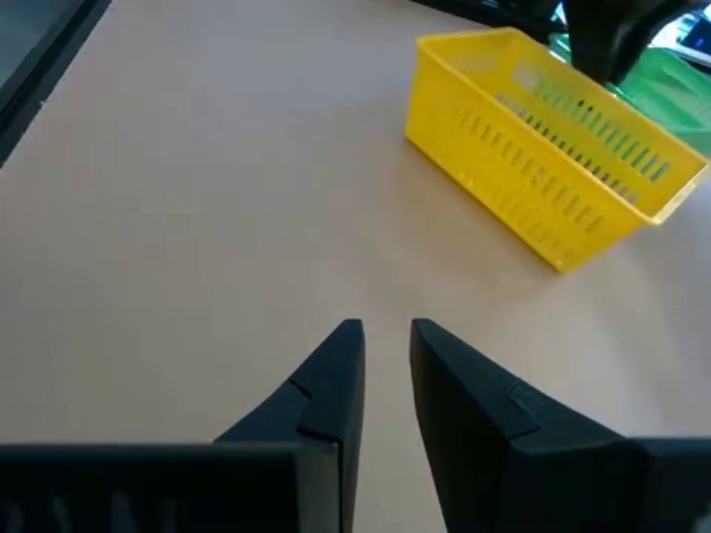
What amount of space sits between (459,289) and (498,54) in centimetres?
18.1

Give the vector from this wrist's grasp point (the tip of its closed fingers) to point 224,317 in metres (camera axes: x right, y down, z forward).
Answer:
(-0.059, 0.000, 0.070)

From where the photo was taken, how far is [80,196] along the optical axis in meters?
0.20

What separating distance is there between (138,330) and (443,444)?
122 mm

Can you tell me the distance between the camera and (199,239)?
20.0cm

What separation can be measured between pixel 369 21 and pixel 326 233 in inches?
10.55

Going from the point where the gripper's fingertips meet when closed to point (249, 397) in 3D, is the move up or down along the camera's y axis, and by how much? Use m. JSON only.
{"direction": "down", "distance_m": 0.025}

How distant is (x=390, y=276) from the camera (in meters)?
0.22

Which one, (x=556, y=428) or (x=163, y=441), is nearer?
(x=556, y=428)

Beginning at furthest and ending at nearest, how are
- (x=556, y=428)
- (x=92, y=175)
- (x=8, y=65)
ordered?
(x=8, y=65)
(x=92, y=175)
(x=556, y=428)

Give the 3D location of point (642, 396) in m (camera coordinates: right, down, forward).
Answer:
(0.131, 0.059, 0.219)

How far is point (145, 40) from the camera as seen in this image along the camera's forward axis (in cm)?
28.8

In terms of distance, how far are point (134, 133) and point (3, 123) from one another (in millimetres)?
53

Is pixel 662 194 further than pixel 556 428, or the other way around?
pixel 662 194

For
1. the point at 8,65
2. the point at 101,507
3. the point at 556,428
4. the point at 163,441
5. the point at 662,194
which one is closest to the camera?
the point at 101,507

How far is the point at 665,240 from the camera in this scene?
1.047ft

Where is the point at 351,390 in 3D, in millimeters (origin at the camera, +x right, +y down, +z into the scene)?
(-1, 19, 72)

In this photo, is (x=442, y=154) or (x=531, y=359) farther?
(x=442, y=154)

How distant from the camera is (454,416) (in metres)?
0.08

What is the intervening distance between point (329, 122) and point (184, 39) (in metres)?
0.11

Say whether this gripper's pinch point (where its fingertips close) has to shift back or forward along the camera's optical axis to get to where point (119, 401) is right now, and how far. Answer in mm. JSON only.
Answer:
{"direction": "forward", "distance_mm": 40}

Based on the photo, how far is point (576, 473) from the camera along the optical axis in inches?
1.85

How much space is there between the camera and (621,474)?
4.1 centimetres

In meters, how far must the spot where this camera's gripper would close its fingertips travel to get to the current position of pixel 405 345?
0.09

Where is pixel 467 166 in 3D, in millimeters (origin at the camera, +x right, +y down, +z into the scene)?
(63, -56, 274)

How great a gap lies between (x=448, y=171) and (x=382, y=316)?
0.398 ft

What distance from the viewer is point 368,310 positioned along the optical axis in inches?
7.97
